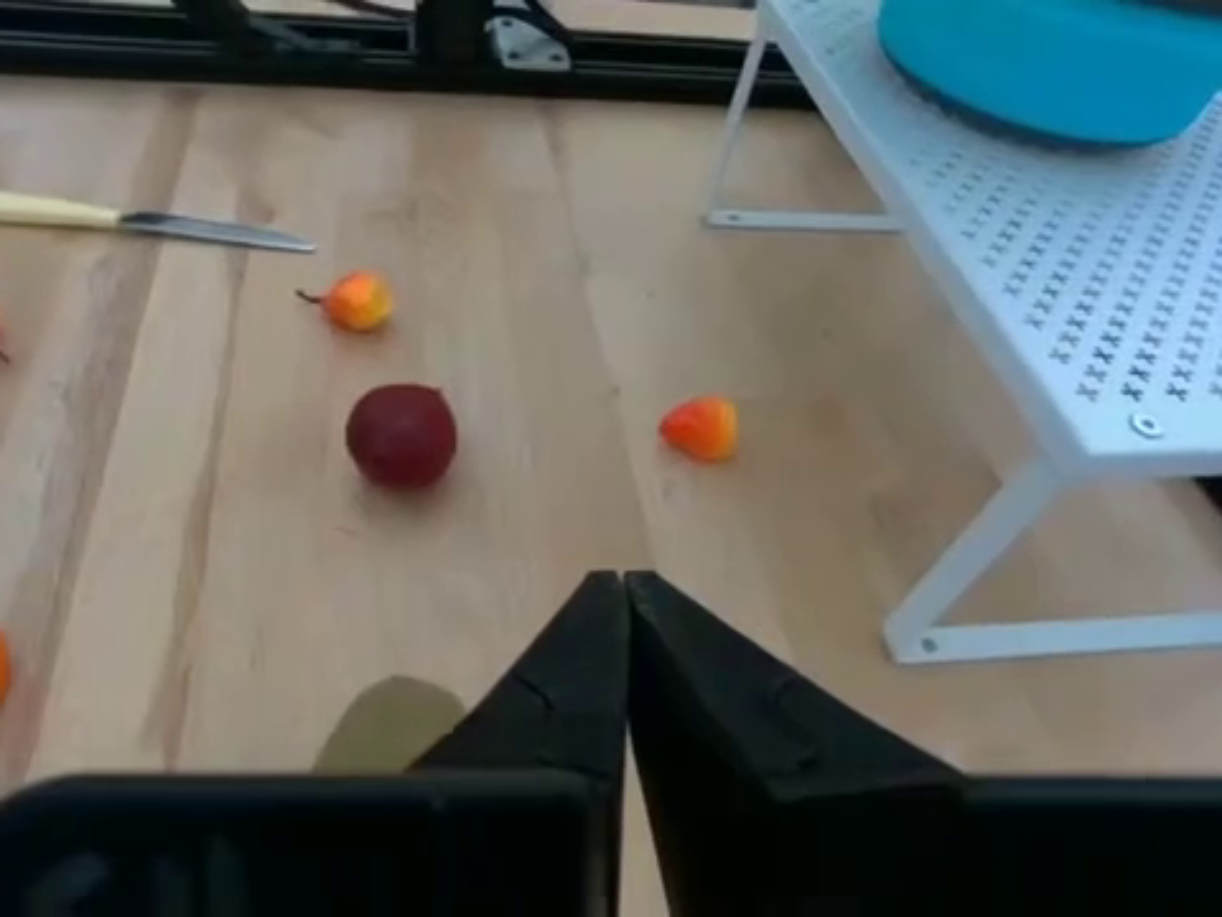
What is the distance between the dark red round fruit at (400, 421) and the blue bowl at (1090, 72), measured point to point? about 29.8 centimetres
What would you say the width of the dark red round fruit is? about 4.5 centimetres
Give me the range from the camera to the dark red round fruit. about 34.0 centimetres
